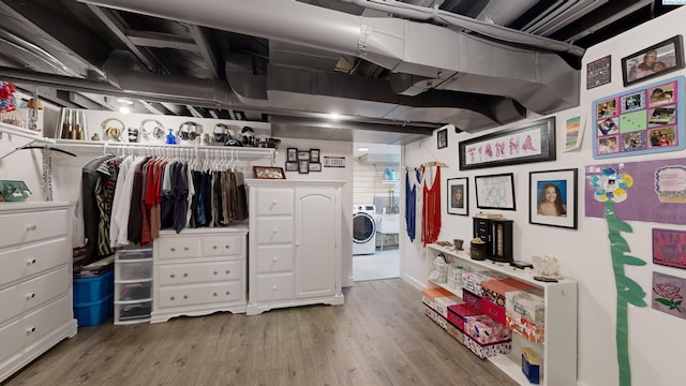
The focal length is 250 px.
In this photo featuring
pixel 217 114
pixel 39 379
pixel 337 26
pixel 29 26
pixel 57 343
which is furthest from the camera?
pixel 217 114

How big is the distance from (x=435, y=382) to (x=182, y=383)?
1819 millimetres

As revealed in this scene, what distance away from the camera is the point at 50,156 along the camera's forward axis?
2781 millimetres

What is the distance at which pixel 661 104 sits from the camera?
4.49 feet

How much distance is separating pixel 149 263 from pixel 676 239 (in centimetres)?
402

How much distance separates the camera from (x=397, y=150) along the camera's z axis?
4965mm

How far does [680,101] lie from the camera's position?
130cm

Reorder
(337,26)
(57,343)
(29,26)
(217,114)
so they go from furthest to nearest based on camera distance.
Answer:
(217,114), (57,343), (29,26), (337,26)

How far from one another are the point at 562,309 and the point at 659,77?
146 centimetres

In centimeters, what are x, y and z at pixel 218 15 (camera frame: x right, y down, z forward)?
(-55, -78, 112)

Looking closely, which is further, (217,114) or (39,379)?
(217,114)

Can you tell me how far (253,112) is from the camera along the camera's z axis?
2902 mm

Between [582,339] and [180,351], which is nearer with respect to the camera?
[582,339]

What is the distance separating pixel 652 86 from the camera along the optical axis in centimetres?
140

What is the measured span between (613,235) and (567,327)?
0.68m

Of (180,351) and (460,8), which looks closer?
(460,8)

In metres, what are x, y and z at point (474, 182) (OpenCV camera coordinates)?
(1.39, -0.11, 2.69)

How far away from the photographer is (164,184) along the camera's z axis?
2611 mm

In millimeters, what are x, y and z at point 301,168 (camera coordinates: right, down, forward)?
(-597, -349, 3686)

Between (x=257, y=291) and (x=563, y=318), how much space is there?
2715 millimetres

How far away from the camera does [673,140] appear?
4.33 feet

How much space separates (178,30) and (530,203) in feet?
9.74

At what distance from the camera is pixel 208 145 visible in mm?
3086
